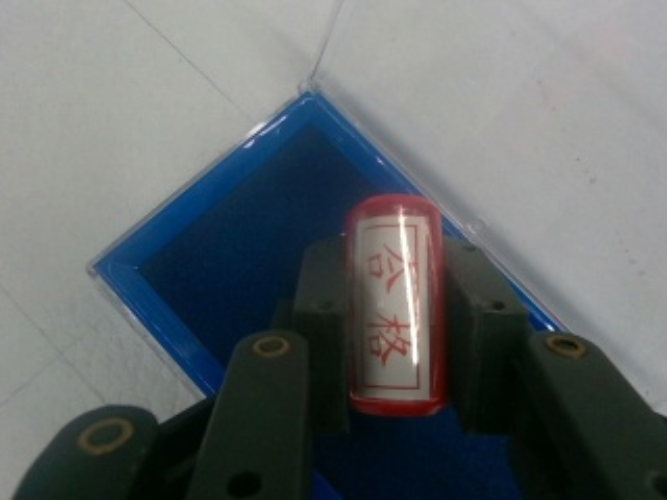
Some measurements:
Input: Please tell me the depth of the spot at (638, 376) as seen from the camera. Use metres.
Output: 0.142 metres.
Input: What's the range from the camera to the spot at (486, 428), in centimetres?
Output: 7.7 centimetres.
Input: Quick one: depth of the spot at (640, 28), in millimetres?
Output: 171 millimetres.
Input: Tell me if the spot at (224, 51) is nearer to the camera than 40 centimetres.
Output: Yes.
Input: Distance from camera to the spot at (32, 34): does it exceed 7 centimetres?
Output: Yes.
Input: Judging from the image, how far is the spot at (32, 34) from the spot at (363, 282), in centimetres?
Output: 15.3 centimetres.
